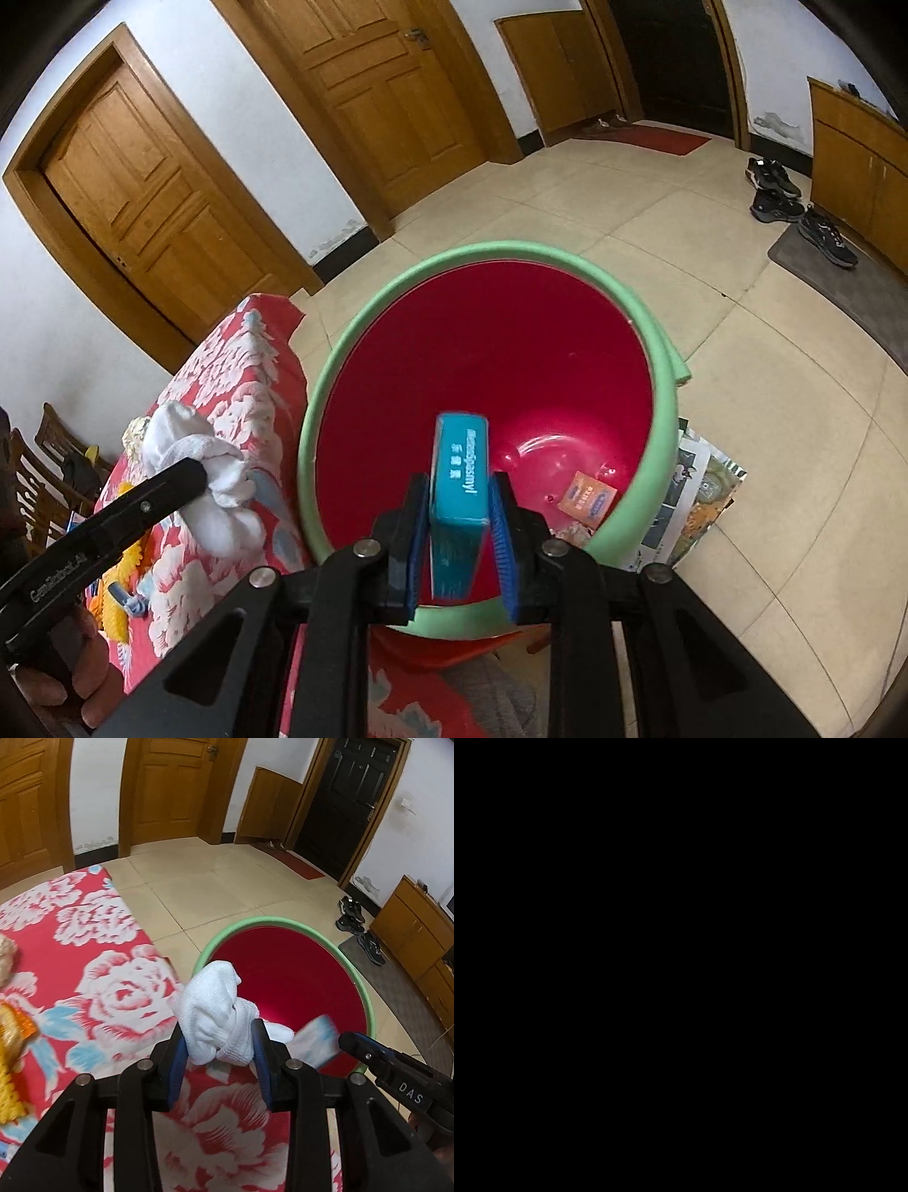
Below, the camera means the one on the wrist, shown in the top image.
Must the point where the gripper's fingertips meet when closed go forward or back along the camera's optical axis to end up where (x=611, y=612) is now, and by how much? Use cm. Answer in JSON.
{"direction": "back", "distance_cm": 6.4}

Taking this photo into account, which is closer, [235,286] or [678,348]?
[678,348]

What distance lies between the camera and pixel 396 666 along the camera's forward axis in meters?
0.153

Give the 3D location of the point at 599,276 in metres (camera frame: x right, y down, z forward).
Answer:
(0.082, -0.067, 0.179)

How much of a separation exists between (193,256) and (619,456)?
6.700 feet

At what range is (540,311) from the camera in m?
0.253

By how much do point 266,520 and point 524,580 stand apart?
14.1 centimetres

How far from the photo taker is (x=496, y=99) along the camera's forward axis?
1.356 metres

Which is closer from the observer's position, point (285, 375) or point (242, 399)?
point (242, 399)

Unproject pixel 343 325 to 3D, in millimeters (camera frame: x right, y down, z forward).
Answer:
(-448, -280, 1333)

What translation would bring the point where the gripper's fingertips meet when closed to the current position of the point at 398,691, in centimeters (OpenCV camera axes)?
(-3.1, 12.0, 0.3)

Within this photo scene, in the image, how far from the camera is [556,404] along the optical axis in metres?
0.358

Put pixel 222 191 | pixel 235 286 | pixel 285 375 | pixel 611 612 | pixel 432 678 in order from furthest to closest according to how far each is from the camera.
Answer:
pixel 235 286 > pixel 222 191 > pixel 285 375 > pixel 432 678 > pixel 611 612

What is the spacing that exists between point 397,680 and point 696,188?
64.33 inches

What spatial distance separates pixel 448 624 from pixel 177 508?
127 mm

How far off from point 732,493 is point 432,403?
13.32 inches

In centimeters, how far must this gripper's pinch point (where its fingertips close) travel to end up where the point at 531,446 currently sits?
28.3

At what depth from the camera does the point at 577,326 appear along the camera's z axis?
0.783 feet

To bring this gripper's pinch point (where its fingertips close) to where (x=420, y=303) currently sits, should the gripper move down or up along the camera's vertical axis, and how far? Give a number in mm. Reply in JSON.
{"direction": "up", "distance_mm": 109}

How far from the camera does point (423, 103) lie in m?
1.419

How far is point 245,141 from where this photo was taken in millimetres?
1009

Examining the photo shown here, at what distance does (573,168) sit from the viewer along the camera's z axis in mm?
1369

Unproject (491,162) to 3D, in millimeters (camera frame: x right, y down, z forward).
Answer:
(223, -1421, 1782)

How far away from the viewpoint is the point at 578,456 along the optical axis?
36.7 cm

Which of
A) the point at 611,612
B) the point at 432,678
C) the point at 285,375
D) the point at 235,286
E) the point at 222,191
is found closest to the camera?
the point at 611,612

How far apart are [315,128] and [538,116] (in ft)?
4.054

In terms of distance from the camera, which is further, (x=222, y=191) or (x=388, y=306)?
(x=222, y=191)
